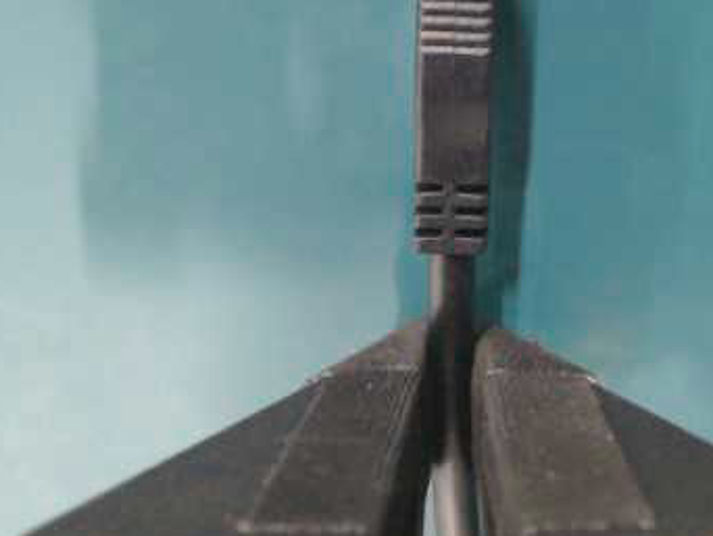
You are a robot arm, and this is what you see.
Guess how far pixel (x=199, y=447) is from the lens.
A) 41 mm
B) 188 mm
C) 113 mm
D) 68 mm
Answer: C
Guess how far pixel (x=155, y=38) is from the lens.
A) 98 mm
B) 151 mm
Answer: B
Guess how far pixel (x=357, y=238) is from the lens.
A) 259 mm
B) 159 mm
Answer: B
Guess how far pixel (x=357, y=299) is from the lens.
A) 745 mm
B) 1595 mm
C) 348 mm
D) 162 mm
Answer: D
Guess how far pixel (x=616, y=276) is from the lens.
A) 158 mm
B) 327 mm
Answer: A
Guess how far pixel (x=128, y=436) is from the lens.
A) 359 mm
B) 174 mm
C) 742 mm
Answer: B
